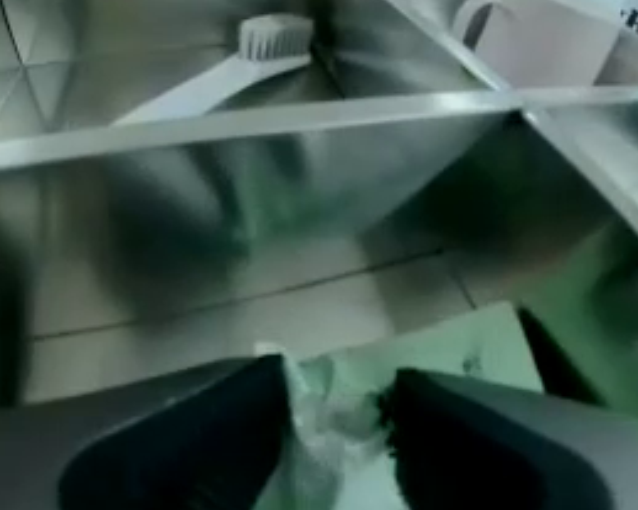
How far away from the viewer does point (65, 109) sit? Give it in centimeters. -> 20.3 centimeters
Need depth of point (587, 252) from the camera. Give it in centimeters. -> 9.6 centimeters
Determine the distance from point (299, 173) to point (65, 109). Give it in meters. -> 0.201 meters
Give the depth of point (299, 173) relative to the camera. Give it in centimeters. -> 10.0 centimeters
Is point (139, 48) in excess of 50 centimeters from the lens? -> no
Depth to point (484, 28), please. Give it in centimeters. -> 20.8 centimeters
